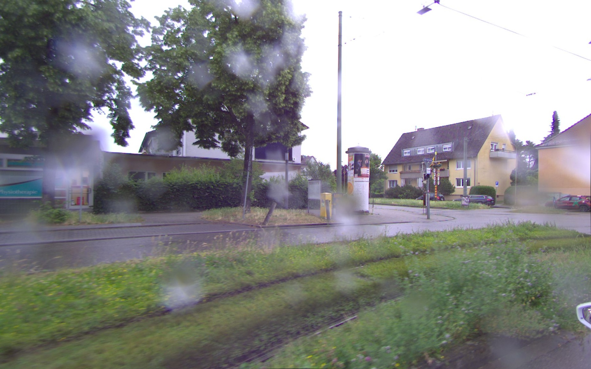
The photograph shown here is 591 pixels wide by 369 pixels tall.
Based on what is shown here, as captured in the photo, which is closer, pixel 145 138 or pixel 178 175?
pixel 178 175

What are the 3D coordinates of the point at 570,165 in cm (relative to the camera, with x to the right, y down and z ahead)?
(2976, -222, 3306)

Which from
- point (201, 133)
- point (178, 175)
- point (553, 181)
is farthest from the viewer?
point (553, 181)

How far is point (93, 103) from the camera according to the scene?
14.0 metres

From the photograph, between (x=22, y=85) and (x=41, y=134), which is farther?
(x=41, y=134)

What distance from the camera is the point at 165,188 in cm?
1771

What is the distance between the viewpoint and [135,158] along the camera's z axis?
21477mm

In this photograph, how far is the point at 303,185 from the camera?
71.6 feet

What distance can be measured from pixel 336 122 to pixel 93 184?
556 inches

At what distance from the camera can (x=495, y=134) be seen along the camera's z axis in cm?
4820

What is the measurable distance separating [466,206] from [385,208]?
10.4 metres

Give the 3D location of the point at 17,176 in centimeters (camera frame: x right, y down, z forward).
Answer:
(-1424, -53, 1537)

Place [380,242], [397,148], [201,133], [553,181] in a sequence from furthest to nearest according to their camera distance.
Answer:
[397,148] > [553,181] > [201,133] > [380,242]

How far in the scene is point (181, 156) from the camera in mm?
22322

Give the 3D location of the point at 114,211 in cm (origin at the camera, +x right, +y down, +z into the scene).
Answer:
(-861, 109, 1421)

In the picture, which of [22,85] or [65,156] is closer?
[22,85]

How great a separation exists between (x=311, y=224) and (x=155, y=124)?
27.6 ft

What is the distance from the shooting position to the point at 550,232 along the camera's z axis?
10.3m

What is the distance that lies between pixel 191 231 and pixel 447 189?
140 feet

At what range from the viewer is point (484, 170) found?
1834 inches

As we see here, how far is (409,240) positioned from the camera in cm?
783

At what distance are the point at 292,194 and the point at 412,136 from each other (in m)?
46.0

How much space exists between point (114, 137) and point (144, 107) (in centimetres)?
195
